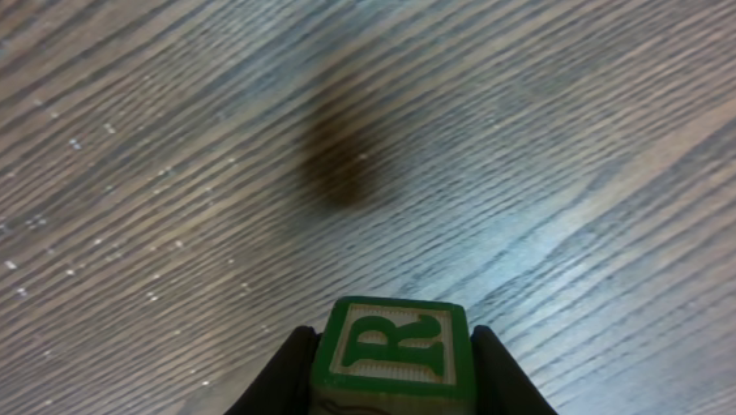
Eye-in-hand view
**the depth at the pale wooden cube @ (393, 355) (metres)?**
0.080 m

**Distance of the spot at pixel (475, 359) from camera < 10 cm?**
yes

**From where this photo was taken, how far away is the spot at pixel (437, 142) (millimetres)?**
134 mm

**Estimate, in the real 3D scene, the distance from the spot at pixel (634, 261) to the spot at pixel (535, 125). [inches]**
2.6 in

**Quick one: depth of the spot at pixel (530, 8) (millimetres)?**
120 mm

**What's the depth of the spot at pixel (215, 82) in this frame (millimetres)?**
128 mm

